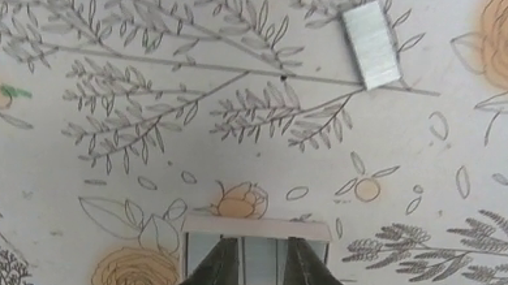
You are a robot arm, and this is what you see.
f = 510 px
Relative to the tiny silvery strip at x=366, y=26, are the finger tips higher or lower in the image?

lower

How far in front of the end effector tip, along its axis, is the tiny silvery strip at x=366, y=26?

60 millimetres

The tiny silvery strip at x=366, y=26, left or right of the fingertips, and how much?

right 32 millimetres

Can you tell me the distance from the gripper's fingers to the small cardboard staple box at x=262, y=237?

49 millimetres

